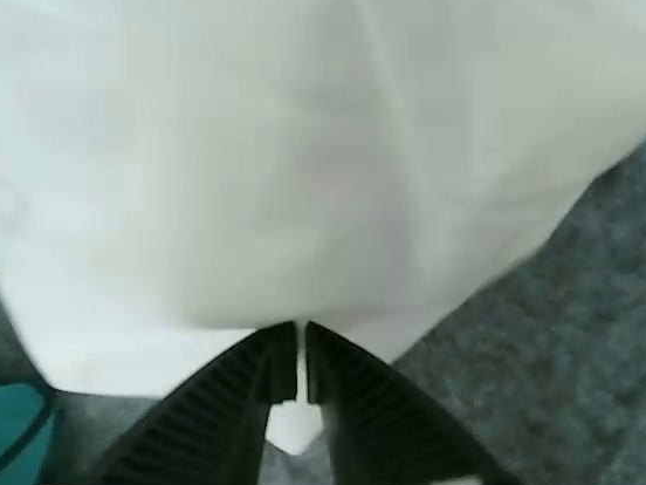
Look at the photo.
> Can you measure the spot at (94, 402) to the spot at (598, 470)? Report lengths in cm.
distance from the spot at (94, 402) to the spot at (598, 470) is roughly 16.7 centimetres
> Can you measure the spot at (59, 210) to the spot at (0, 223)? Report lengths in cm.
distance from the spot at (59, 210) to the spot at (0, 223) is roughly 2.4 centimetres
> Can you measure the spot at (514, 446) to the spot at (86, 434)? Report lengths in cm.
distance from the spot at (514, 446) to the spot at (86, 434) is roughly 14.2 centimetres
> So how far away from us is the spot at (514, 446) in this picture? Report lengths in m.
In this image, the depth of the spot at (514, 446) is roughly 0.171 metres.
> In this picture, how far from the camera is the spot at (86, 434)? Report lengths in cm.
The spot at (86, 434) appears at a camera distance of 18.1 centimetres.
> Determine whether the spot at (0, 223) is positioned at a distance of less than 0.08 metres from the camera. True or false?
False
